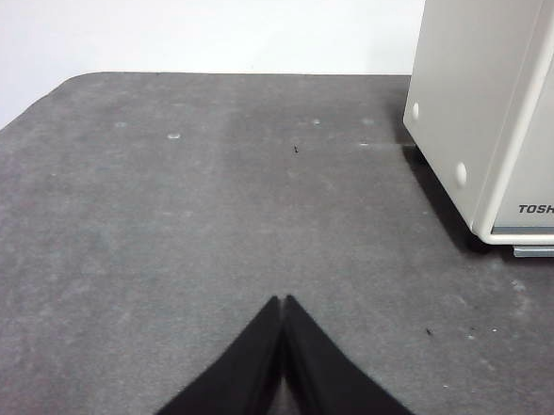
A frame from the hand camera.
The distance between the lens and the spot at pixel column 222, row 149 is 19 in.
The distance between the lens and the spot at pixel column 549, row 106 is 9 in.
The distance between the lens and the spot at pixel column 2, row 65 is 27 in.
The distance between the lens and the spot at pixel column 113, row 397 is 9 in.
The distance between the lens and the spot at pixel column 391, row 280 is 12 in.
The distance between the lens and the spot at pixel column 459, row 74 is 13 in.
